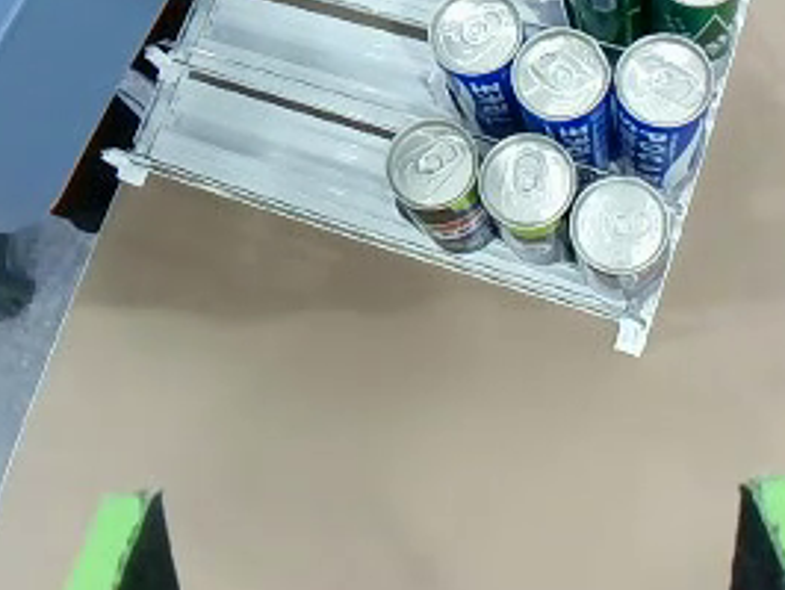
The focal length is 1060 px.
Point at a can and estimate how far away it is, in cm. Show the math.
Location: (435, 154)
Edges: (395, 197), (476, 180)
Span in pixels = sqrt((476 - 395)**2 + (197 - 180)**2) = 83 px
Actual span ~ 4.4 cm
Depth = focal length * actual span / span in pixels = 1060 * 4.4 / 83 = 56.2 cm
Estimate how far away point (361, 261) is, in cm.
68.7
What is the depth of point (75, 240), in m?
1.69
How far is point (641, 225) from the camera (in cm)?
54.0
